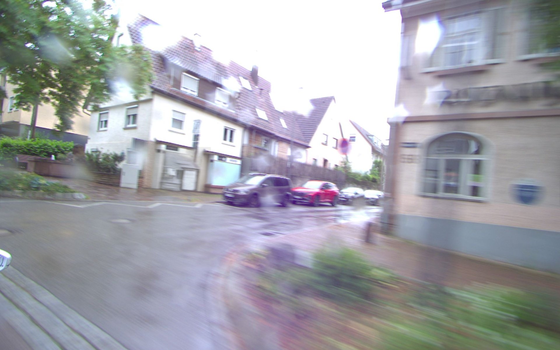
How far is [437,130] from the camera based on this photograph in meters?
8.04

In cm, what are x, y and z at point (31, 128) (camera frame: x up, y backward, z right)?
(474, -2626, -2284)

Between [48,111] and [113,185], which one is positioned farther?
[48,111]

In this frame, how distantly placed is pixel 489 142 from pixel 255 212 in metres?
8.30

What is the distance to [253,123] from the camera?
23.0m

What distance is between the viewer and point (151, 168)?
54.3ft

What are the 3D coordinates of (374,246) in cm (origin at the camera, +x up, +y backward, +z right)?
(-151, -714, 230)

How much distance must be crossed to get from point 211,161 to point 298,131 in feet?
41.4

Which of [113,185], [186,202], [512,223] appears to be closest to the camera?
[512,223]

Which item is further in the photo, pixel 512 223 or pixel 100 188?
pixel 100 188

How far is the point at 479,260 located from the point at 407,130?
12.4 feet

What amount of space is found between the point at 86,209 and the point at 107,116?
14491 mm

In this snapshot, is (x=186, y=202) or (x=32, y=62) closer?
(x=32, y=62)

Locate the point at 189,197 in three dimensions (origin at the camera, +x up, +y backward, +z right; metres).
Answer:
(-0.73, -15.07, -4.83)

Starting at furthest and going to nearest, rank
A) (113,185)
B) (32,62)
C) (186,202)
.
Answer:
(113,185), (186,202), (32,62)

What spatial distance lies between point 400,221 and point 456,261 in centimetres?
198

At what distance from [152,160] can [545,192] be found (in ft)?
55.2

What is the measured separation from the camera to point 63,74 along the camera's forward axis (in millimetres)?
10910

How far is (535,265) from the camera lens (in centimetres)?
669

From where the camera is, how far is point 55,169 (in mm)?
15585

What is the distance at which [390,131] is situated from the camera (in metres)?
8.53

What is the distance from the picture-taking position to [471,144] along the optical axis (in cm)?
787

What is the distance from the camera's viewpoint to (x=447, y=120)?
8.52 feet
